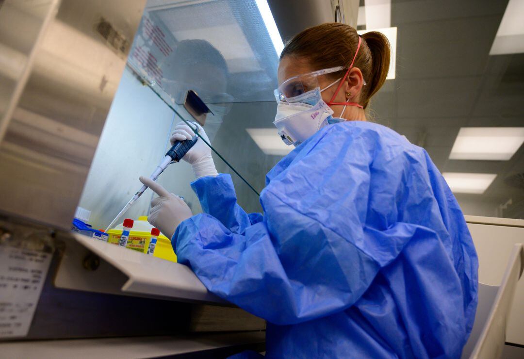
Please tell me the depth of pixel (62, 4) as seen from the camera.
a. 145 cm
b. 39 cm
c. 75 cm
b
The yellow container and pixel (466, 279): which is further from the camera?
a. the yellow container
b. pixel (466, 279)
a
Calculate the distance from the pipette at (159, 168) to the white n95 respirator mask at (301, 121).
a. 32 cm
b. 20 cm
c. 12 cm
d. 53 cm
a
